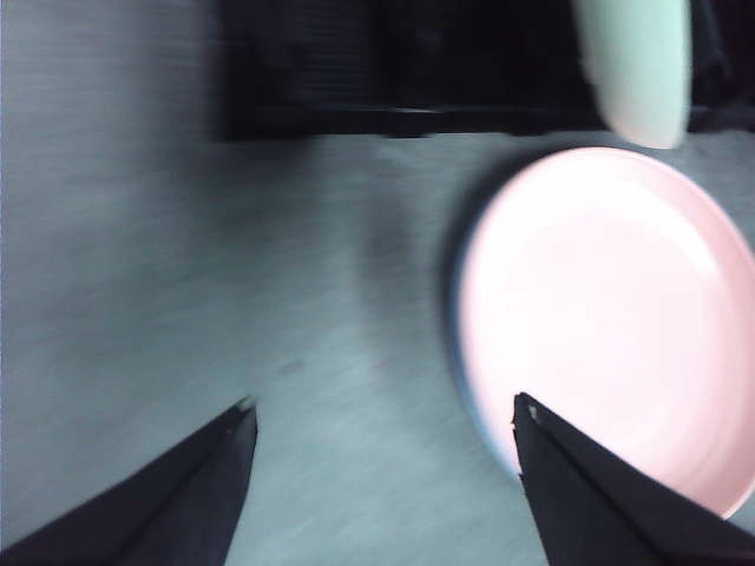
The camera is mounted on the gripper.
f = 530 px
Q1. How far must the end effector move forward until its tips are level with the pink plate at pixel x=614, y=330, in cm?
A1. 17.3

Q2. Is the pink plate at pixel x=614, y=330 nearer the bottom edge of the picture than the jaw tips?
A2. no

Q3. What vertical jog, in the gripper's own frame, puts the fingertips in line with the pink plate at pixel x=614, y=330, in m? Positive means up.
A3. -0.062

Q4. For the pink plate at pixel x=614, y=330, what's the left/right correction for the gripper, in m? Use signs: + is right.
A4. 0.129

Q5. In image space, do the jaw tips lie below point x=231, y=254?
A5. yes

